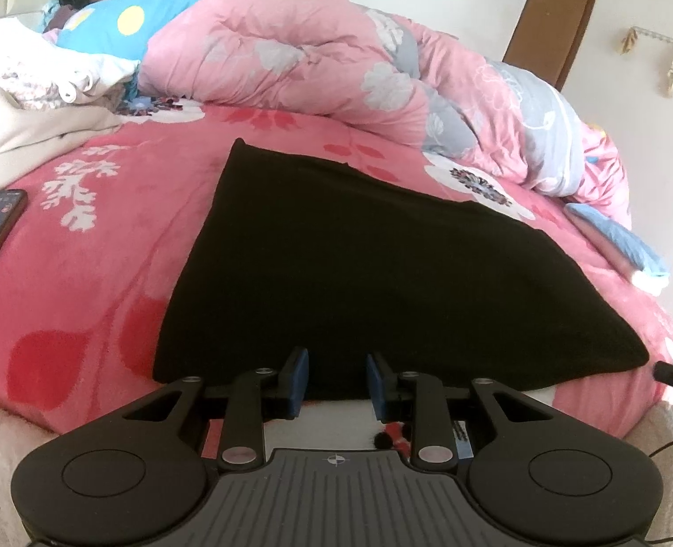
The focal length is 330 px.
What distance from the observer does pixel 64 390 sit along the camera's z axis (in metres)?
0.103

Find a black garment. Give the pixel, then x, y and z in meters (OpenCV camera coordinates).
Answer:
[336, 273], at (0.000, 0.000, 0.213)

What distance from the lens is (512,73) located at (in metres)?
0.553

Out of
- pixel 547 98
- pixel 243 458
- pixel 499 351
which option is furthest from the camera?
pixel 547 98

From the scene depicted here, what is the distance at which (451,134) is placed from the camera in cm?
58.6

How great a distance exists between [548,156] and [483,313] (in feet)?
1.980

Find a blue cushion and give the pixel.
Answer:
(111,25)

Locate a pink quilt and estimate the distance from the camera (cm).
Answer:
[318, 65], 46.8 cm

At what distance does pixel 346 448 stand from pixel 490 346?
0.130 metres

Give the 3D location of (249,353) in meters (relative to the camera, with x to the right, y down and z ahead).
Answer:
(-0.040, 0.037, 0.147)

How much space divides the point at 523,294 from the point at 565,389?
103 mm

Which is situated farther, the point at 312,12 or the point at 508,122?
the point at 508,122

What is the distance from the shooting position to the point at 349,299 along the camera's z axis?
0.199 metres

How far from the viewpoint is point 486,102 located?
1.836 ft

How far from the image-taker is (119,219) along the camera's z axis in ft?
0.630

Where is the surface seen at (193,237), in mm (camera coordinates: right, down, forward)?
(-93, -24, 203)

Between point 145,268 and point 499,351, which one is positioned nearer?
point 145,268

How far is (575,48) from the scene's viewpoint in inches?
54.10

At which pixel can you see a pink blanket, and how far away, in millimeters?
[93,265], 156 millimeters

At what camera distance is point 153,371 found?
12.5cm

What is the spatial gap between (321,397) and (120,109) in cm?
51.4
